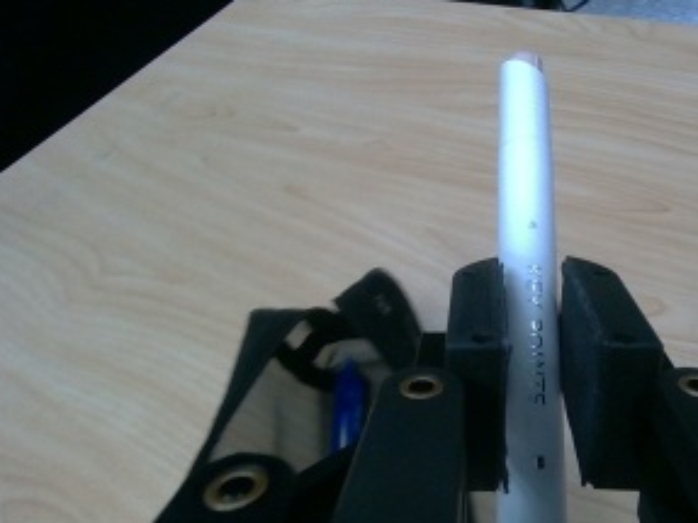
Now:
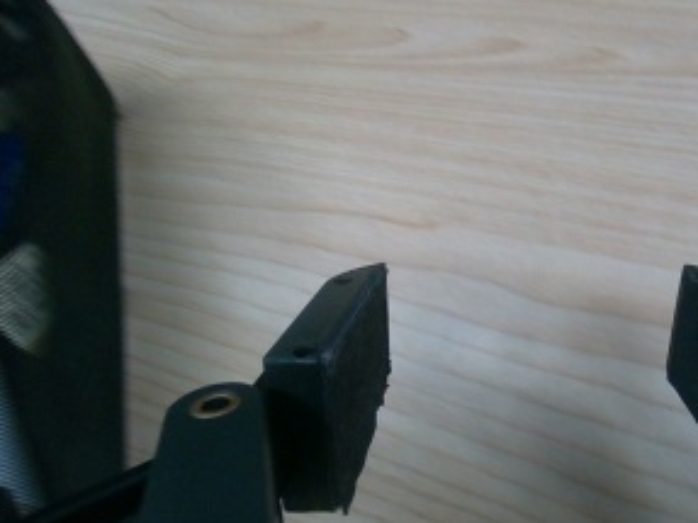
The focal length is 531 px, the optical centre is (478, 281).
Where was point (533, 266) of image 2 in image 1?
out of view
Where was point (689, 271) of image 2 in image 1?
on the gripper
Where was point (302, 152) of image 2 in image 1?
hidden
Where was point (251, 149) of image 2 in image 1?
hidden
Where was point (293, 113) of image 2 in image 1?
hidden
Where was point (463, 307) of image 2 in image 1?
out of view
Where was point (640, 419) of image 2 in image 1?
out of view
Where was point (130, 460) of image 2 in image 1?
out of view
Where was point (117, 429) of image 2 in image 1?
out of view
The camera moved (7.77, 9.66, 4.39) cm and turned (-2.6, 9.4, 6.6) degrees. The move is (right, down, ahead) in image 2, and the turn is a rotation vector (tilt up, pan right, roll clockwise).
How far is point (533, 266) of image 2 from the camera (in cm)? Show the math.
Same point in image 1: out of view, so can't triangulate
Depth by eye ≈ 15.4 cm
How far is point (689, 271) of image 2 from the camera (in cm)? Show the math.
Same point in image 1: it moves with the camera, so can't triangulate
Depth by eye ≈ 9.6 cm
